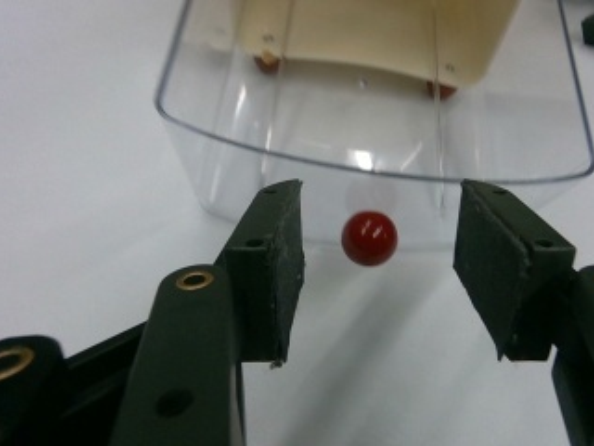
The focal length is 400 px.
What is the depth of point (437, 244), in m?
0.160
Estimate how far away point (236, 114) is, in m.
0.198
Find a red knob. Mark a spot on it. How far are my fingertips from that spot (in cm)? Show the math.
Where the fingertips would meet: pixel (388, 230), depth: about 11.2 cm
Red knob: pixel (370, 238), depth: about 10.3 cm
Ahead = object depth - fingertip depth = 10.3 - 11.2 = -0.9 cm
Right of the fingertips: about -0.5 cm
Down from the fingertips: about 0.2 cm
Distance = sqrt(ahead^2 + right^2 + down^2) = sqrt((-0.9)^2 + (-0.5)^2 + 0.2^2) = 1.0 cm
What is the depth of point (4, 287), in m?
0.124
